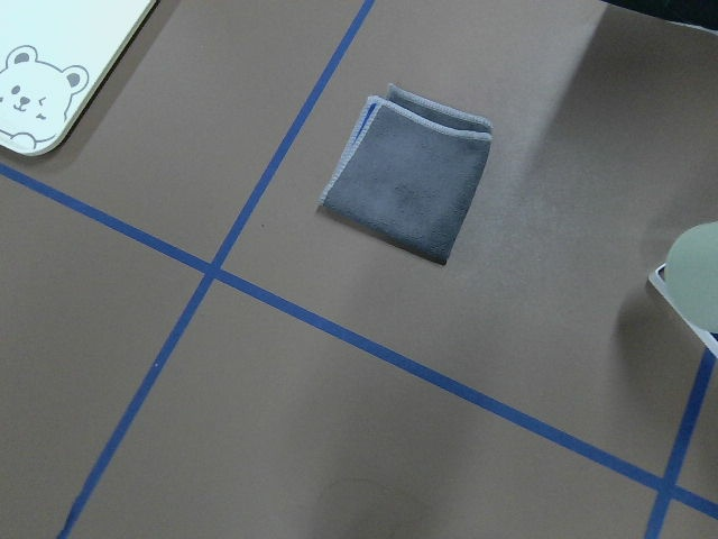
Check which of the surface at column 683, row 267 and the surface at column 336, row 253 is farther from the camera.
The surface at column 336, row 253
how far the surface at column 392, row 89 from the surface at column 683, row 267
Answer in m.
About 0.283 m
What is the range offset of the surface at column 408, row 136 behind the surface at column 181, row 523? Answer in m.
About 0.063 m
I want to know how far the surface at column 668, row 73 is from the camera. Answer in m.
About 0.476 m
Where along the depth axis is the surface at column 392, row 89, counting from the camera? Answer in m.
About 0.480 m
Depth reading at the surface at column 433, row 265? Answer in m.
About 0.446 m
